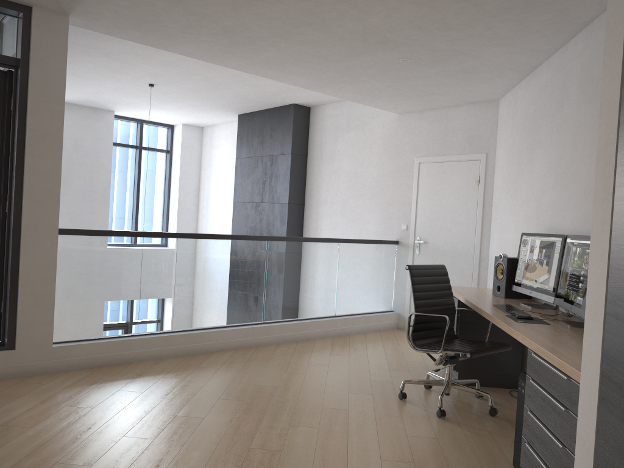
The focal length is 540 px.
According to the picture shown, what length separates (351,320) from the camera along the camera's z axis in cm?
622

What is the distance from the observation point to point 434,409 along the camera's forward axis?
3.81 metres

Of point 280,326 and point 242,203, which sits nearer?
point 280,326

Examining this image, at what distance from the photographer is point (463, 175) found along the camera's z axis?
20.1ft

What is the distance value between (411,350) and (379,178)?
2.45 meters

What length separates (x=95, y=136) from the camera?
9300 mm

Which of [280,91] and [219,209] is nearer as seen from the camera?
[280,91]

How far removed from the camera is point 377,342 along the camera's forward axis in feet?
19.4

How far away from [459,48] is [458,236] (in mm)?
2456

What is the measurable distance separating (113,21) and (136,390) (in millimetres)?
2755

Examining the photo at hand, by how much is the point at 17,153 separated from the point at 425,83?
3.65 meters

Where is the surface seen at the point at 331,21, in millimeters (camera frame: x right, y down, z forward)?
(137, -1514, 3852)

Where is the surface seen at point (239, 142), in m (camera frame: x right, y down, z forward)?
(-1.21, -1.52, 9.04)

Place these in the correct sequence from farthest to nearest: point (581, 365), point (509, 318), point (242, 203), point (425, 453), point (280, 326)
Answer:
point (242, 203) > point (280, 326) > point (509, 318) > point (425, 453) > point (581, 365)

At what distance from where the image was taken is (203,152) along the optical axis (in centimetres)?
1060

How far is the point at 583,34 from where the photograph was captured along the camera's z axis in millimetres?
3709

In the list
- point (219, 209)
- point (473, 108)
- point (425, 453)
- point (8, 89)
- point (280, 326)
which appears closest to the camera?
point (425, 453)

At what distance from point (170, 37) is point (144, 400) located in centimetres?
283

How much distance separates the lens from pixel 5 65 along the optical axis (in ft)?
12.8

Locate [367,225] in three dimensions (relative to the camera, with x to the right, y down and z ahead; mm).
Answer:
(744, -118, 7211)

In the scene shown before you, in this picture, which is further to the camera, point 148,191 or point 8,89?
point 148,191

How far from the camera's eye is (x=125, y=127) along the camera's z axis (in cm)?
1010

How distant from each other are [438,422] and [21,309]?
3.07m
